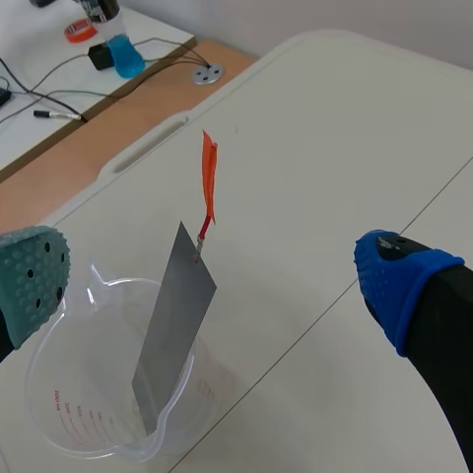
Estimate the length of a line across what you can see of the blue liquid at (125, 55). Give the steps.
Real span ≈ 5.8 cm
Edge pixels: (114, 63), (135, 49)
Span in the image = √((135 - 114)² + (63 - 49)²) = 25 px
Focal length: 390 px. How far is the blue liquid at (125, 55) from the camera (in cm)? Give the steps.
Depth = focal length × real span / span in the image = 390 × 5.8 / 25 = 90.5 cm
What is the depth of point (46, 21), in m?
1.167
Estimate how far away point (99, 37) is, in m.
1.034
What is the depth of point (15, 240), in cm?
9.3
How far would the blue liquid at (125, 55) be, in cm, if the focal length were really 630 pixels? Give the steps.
Depth = focal length × real span / span in the image = 630 × 5.8 / 25 = 146.2 cm
